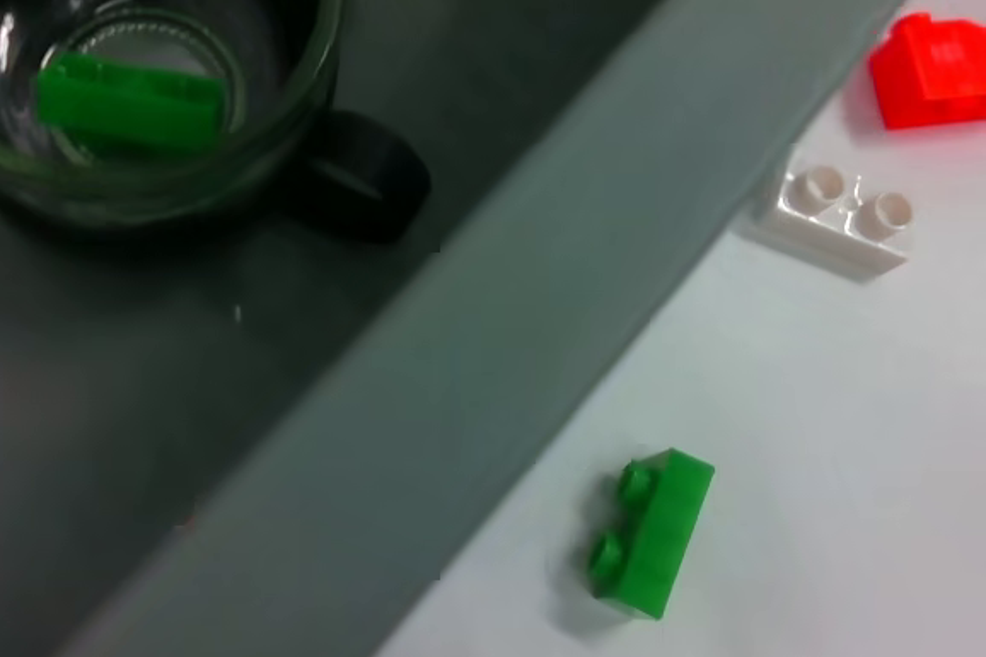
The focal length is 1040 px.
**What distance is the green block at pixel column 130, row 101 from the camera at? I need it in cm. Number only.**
19

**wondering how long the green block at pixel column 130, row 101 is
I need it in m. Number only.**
0.03

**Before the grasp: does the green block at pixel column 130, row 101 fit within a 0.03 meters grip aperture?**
yes

